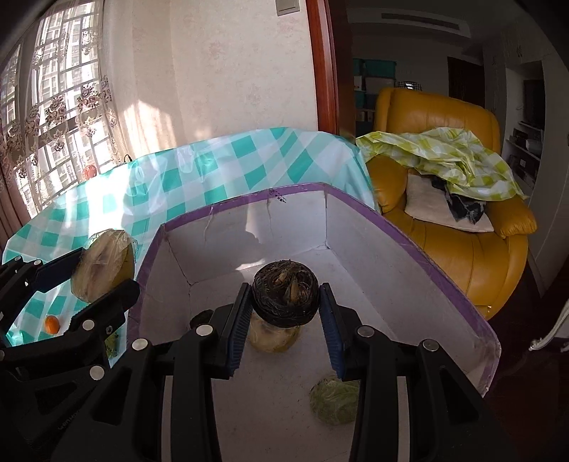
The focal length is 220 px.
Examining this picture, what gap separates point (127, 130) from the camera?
0.896 meters

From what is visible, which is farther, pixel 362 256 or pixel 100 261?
pixel 362 256

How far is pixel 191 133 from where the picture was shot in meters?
1.004

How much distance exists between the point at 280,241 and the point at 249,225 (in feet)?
0.187

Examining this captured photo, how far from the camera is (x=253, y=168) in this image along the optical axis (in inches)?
20.93

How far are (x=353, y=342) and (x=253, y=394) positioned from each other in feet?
0.599

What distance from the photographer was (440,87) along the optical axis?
2712mm

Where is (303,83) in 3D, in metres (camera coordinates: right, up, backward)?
(0.059, 0.515, -0.609)

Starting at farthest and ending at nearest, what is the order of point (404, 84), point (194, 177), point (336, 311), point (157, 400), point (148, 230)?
point (404, 84)
point (194, 177)
point (148, 230)
point (336, 311)
point (157, 400)

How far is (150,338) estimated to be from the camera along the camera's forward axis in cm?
15.8

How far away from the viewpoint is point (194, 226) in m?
0.282

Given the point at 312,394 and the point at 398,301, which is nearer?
the point at 312,394

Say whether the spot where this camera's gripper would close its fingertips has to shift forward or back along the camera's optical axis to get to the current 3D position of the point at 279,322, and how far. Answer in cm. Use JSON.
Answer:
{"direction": "back", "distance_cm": 2.3}

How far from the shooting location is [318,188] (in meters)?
0.307

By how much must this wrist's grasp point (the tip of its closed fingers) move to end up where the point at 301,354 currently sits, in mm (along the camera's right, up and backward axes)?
(16, -99, -94)

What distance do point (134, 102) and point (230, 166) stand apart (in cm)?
79.5

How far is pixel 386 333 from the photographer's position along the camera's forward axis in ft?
0.746

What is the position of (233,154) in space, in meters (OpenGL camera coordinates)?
(-0.141, 0.219, -0.551)

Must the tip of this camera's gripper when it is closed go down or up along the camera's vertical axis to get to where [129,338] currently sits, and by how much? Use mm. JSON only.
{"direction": "down", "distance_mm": 44}

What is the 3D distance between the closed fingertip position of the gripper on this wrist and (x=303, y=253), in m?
0.230

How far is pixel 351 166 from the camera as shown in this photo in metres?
0.304

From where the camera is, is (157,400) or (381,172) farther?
(381,172)

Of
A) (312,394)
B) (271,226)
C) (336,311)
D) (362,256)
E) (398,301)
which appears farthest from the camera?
(271,226)

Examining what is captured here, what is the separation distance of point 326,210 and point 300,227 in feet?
0.163

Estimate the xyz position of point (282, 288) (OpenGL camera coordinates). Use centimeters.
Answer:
(-0.2, -2.6, -10.8)

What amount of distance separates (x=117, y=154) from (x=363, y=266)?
1.575 m

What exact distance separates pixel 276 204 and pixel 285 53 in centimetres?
63.7
